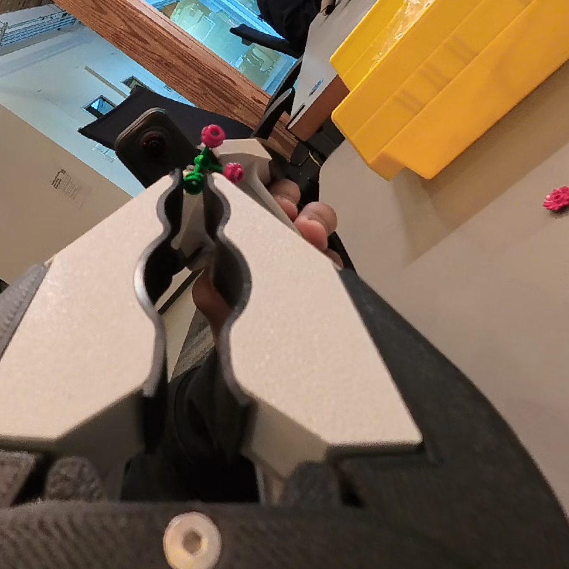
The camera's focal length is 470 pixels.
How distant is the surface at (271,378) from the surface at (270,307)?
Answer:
1.6cm
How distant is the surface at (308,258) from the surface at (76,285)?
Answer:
4.7cm
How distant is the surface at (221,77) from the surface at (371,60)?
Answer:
139.2cm
